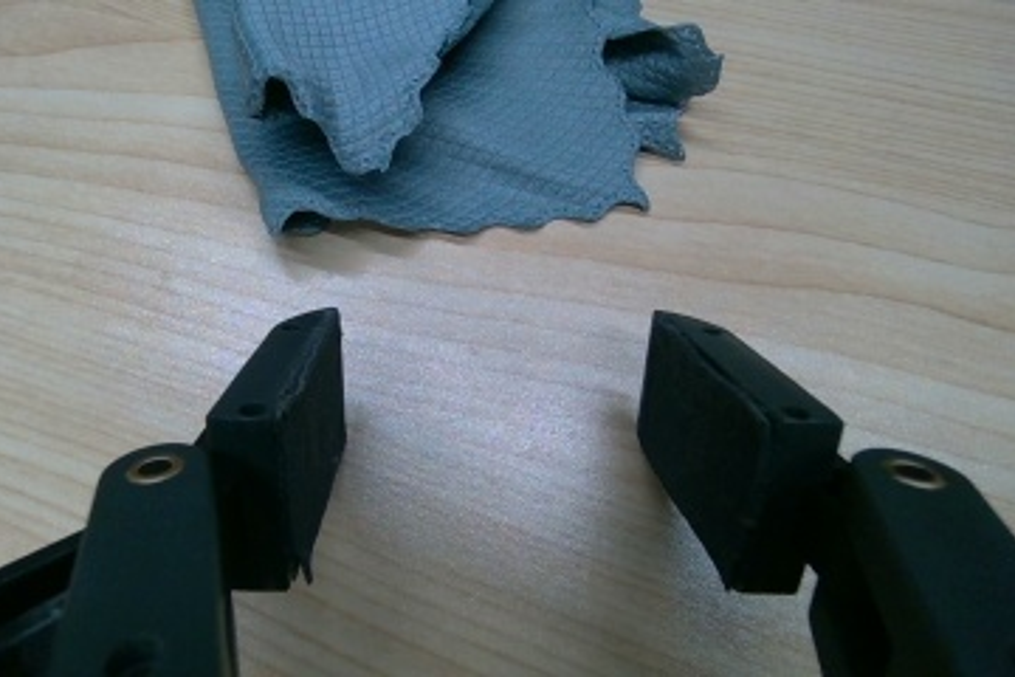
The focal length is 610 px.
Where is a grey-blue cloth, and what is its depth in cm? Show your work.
Position in the image: (455, 117)
Edge pixels: (226, 117), (675, 117)
Size in pixels = 675 - 226 = 449 px
Actual size ~ 10.3 cm
Depth = focal length * actual size / size in pixels = 610 * 10.3 / 449 = 14.0 cm
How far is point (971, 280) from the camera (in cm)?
12.4
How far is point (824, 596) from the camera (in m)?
0.066
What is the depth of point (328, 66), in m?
0.122
